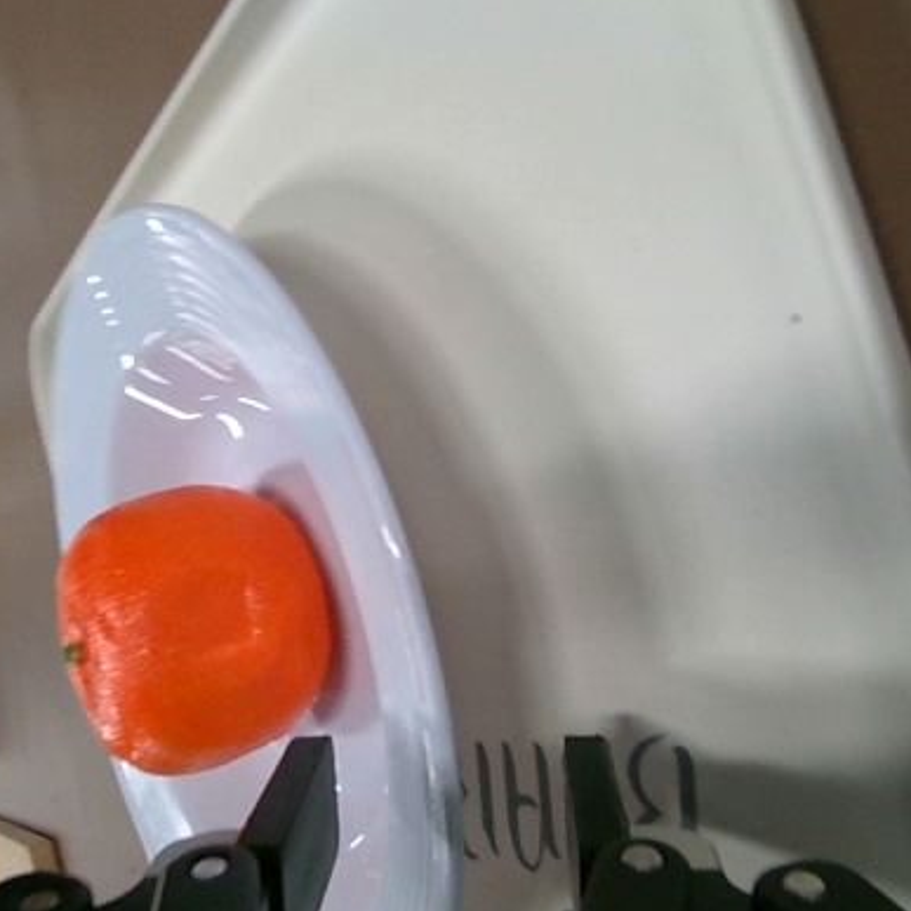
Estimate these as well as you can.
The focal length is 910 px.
1. Does the width of the orange at (x=189, y=587) exceed 40 millimetres?
(1) Yes (2) No
1
2. Ignoring horizontal offset, is the plate at (x=196, y=380) down or up from the orange at (x=189, y=587) in the frame?
(1) down (2) up
2
